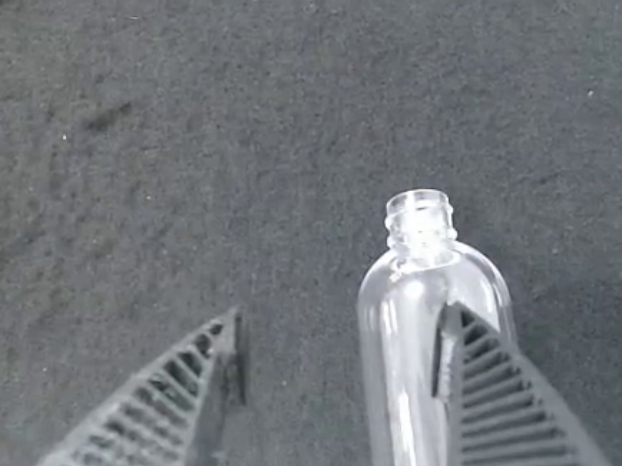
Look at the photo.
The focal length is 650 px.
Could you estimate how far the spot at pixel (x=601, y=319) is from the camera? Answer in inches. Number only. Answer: 8
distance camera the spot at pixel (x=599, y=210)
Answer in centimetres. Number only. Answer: 21
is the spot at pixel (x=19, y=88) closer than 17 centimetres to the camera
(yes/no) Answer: No.
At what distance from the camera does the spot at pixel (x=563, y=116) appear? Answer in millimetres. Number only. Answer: 221
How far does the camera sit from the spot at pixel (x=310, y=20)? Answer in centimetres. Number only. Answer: 24
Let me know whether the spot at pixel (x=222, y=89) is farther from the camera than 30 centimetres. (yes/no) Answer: No.
